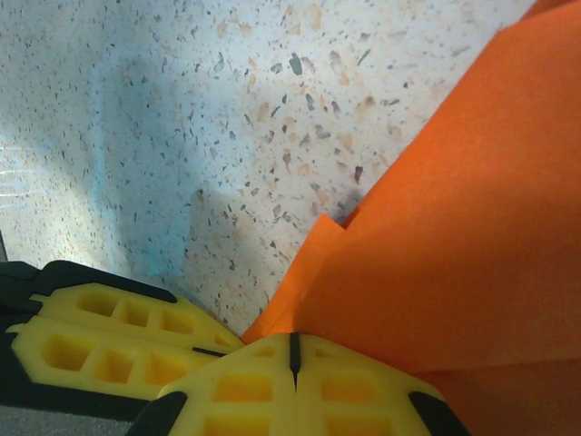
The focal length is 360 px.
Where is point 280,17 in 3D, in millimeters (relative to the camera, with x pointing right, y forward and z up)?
(-3, 82, 48)

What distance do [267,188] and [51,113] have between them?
6.09 inches

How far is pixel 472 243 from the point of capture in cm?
6.1

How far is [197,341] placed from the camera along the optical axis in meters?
0.104

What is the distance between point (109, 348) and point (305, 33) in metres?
0.089

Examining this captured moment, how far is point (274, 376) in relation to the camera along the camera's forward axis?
0.069 metres

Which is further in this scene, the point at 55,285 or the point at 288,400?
the point at 55,285

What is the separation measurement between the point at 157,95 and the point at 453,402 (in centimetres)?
12.1

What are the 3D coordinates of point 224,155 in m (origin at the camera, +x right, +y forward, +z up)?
(-0.020, 0.103, 0.019)

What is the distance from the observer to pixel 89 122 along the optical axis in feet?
0.513

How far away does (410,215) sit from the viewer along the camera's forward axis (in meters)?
0.067

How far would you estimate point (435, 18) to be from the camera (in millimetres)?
62

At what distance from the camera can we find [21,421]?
0.068 m

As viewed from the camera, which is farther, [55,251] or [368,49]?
[55,251]

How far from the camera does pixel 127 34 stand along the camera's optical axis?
124mm

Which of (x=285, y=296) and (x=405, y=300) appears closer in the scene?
(x=405, y=300)

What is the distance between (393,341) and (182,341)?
6.0cm

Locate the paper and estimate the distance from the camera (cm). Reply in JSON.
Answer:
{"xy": [454, 246], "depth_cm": 6.3}
